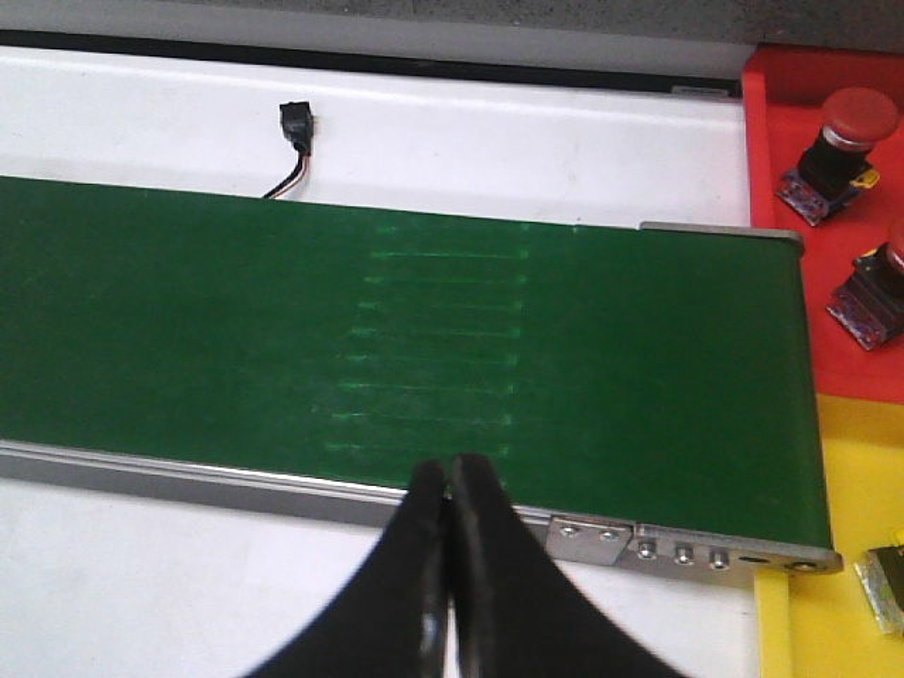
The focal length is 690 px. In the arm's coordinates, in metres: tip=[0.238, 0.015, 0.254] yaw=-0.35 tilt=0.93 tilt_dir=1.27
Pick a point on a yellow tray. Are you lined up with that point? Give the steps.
Yellow tray: pixel (832, 622)
Spot straight below the gripper: (497, 656)
Gap right in the picture ≈ 0.150 m
Gap up in the picture ≈ 0.020 m
Picture right, in the arm's axes = (cos(yaw), sin(yaw)) = (cos(-0.35), sin(-0.35)) = (0.939, -0.343)
Picture up, in the arm's axes = (-sin(yaw), cos(yaw)) = (0.343, 0.939)
Move = gap right × picture right + gap up × picture up = 0.150 × (0.939, -0.343) + 0.020 × (0.343, 0.939) = (0.148, -0.033) m
Goal = tip + move = (0.238, 0.015) + (0.148, -0.033) = (0.386, -0.018) m
Length of the move = √(0.148² + (-0.033)²) = 0.152 m
Lined up (within 0.02 m)? 0.152 ≥ 0.02, so no
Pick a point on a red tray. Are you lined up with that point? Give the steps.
Red tray: pixel (769, 129)
Spot straight below the gripper: (497, 656)
Gap right in the picture ≈ 0.193 m
Gap up in the picture ≈ 0.320 m
Picture right, in the arm's axes = (cos(yaw), sin(yaw)) = (cos(-0.35), sin(-0.35)) = (0.939, -0.343)
Picture up, in the arm's axes = (-sin(yaw), cos(yaw)) = (0.343, 0.939)
Move = gap right × picture right + gap up × picture up = 0.193 × (0.939, -0.343) + 0.320 × (0.343, 0.939) = (0.291, 0.234) m
Goal = tip + move = (0.238, 0.015) + (0.291, 0.234) = (0.529, 0.249) m
Length of the move = √(0.291² + 0.234²) = 0.373 m
Lined up (within 0.02 m)? 0.373 ≥ 0.02, so no
